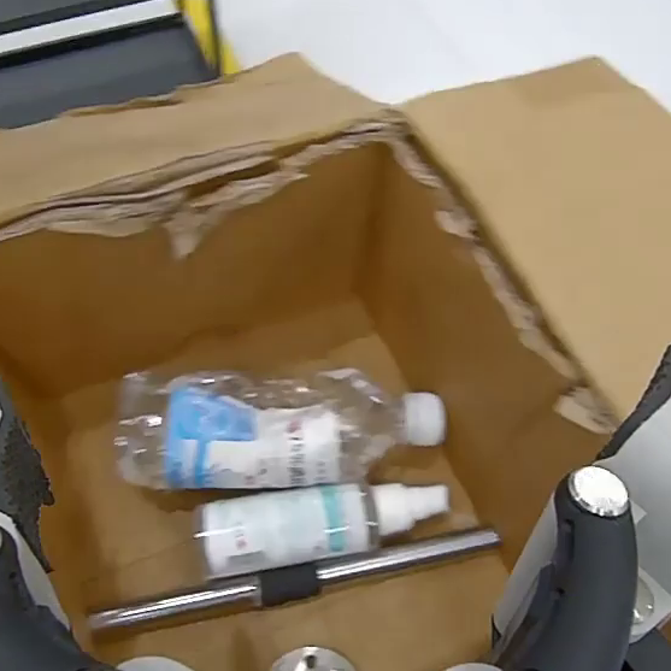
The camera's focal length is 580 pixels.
* **the white spray bottle grasp width (cm):** 3.7
* **Euclidean the metal rod near [298, 581]–the white spray bottle near [308, 521] (cm):** 3.1
* **the white spray bottle max extent (cm):** 13.5
* **the metal rod distance from viewpoint (cm):** 30.0
